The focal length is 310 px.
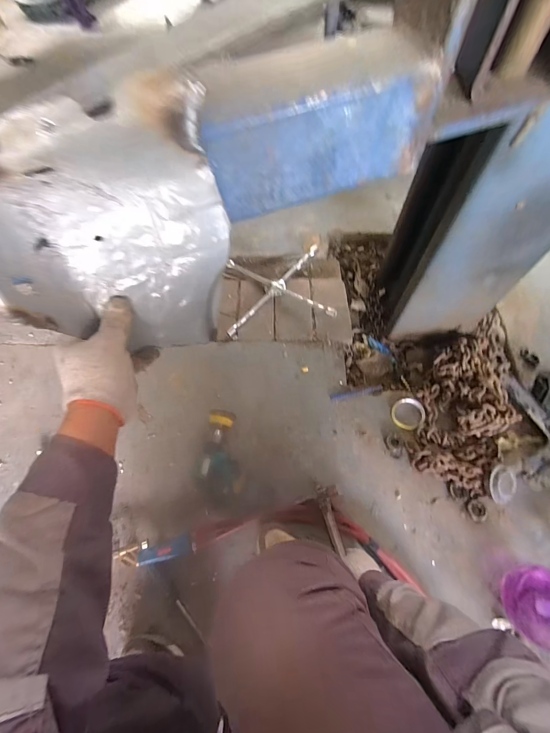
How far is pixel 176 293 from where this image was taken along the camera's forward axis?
13.67 inches

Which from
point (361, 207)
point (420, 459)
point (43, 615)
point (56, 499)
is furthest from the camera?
point (361, 207)

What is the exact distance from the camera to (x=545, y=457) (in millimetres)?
728

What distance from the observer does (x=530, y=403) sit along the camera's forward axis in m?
0.797

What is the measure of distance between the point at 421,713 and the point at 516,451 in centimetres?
71.0

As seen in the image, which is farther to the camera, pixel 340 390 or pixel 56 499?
pixel 340 390

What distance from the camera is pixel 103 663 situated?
0.234 m

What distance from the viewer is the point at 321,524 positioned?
0.679 meters

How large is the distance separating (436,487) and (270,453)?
0.411m

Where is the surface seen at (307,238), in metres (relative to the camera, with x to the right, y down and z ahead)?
(0.114, -0.457, 1.091)

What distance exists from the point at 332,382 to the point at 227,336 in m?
0.338

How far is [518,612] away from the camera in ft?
1.953

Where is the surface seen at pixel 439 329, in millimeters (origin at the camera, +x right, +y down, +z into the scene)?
(451, -102, 841)

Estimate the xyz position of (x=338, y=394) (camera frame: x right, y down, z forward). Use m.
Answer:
(0.175, 0.076, 0.844)

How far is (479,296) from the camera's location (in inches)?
28.62

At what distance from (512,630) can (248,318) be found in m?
0.926

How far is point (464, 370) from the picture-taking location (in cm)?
79.8

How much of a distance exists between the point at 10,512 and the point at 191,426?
1.892 feet

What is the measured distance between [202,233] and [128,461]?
0.670 m

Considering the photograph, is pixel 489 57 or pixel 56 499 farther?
pixel 489 57

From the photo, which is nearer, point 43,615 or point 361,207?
point 43,615

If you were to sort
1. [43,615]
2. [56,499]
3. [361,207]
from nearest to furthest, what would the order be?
[43,615]
[56,499]
[361,207]

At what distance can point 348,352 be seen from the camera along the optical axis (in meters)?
0.936
